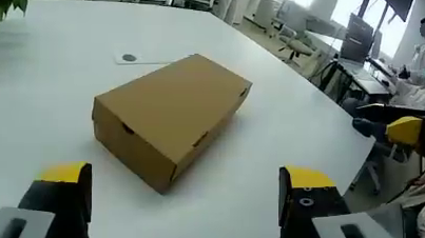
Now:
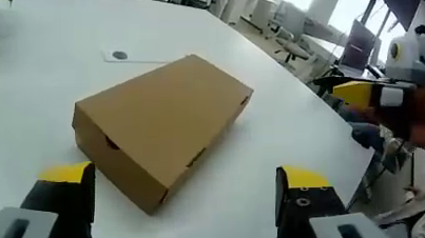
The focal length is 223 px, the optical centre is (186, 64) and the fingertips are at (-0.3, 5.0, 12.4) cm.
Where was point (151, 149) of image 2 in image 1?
[161, 132]
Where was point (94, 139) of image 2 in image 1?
[111, 127]
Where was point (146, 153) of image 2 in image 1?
[157, 135]
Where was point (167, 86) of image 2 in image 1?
[173, 81]
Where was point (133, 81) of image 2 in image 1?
[143, 78]
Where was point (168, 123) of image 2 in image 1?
[175, 112]
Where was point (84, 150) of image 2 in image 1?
[101, 138]
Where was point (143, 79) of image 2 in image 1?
[152, 76]
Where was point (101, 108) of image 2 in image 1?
[118, 101]
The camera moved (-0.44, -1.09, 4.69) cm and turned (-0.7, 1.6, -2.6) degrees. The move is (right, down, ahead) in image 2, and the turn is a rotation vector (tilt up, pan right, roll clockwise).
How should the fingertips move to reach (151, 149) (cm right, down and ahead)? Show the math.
Match in image 1: (161, 132)
Lens distortion: too large to triangulate
Depth ~ 23.7 cm
Right of the camera ~ -3.9 cm
Down from the camera ~ 9.5 cm
Offset = (right, down, depth) - fingertips = (-3.9, 9.5, 23.7) - (-0.3, 5.0, 12.4) = (-3.6, 4.5, 11.3) cm
Between the fingers? no
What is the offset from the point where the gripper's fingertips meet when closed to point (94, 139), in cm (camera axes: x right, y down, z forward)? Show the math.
Match in image 1: (111, 127)
Lens distortion: too large to triangulate
Depth ~ 25.1 cm
Right of the camera ~ -11.5 cm
Down from the camera ~ 9.4 cm
Offset = (right, down, depth) - fingertips = (-11.5, 9.4, 25.1) - (-0.3, 5.0, 12.4) = (-11.2, 4.4, 12.7) cm
Between the fingers? no
